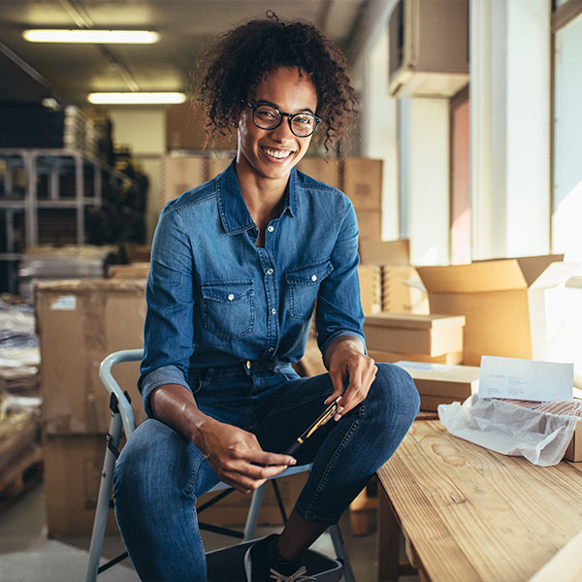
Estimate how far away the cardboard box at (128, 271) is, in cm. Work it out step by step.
Endpoints: (107, 270), (149, 270)
Real size ~ 22.4 cm
Size in the image = 149 - 107 = 42 px
Focal length ~ 560 px
Depth = focal length * real size / size in the image = 560 * 22.4 / 42 = 298.7 cm
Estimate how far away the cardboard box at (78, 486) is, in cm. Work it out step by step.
Endpoints: (74, 435), (74, 537)
Real size ~ 37.8 cm
Size in the image = 537 - 435 = 102 px
Depth = focal length * real size / size in the image = 560 * 37.8 / 102 = 207.5 cm
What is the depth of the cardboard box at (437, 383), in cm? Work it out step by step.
Endpoints: (396, 364), (479, 370)
Real size ~ 21.6 cm
Size in the image = sqrt((479 - 396)**2 + (370 - 364)**2) = 83 px
Depth = focal length * real size / size in the image = 560 * 21.6 / 83 = 145.7 cm
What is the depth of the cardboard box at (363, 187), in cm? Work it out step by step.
Endpoints: (363, 158), (363, 210)
Real size ~ 34.1 cm
Size in the image = 210 - 158 = 52 px
Depth = focal length * real size / size in the image = 560 * 34.1 / 52 = 367.2 cm
